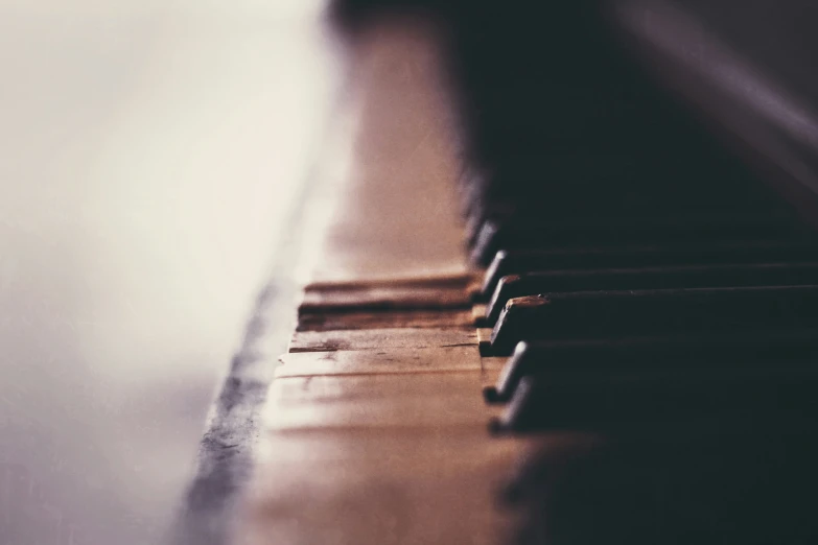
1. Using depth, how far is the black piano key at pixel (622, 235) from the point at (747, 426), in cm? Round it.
8
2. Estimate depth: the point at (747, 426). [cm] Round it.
23
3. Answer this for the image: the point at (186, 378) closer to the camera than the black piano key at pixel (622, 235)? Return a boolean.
True
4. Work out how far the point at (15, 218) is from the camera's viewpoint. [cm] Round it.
27
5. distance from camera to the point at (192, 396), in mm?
235
